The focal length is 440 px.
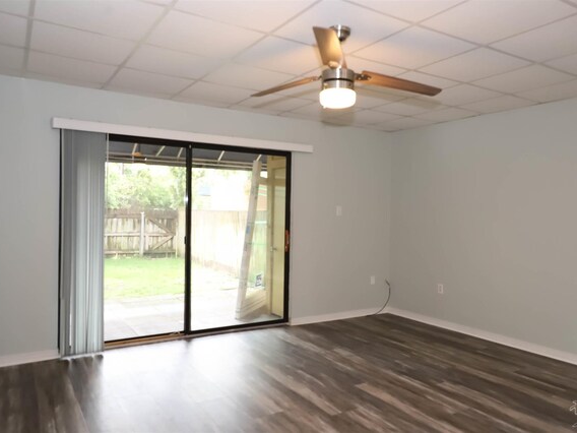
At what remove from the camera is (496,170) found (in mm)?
4760

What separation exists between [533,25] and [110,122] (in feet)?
11.8

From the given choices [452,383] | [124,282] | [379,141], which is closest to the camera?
[452,383]

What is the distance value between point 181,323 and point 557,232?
4.00 metres

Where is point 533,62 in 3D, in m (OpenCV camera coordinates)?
(1.82, -1.14, 3.19)

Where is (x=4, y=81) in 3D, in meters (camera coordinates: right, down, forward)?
(-2.43, -1.15, 3.82)

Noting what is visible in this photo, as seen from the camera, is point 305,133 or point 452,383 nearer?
point 452,383

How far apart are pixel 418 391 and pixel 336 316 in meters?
2.32

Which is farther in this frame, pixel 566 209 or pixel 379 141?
pixel 379 141

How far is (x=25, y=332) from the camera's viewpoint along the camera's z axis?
393 centimetres

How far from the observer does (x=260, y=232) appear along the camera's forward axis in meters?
5.31

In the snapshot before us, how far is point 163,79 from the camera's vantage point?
3.86 meters

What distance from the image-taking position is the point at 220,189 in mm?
4991

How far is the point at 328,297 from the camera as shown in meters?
5.60

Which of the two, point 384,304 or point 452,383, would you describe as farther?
point 384,304

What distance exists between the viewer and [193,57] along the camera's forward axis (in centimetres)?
330

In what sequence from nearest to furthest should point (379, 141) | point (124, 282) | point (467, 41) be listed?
1. point (467, 41)
2. point (124, 282)
3. point (379, 141)

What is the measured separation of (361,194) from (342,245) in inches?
29.3

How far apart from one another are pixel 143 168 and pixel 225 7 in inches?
97.3

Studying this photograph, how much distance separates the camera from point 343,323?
542cm

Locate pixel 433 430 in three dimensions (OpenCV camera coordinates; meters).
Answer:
(0.93, 1.37, 2.76)

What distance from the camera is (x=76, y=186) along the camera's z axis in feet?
13.4

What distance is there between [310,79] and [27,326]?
129 inches
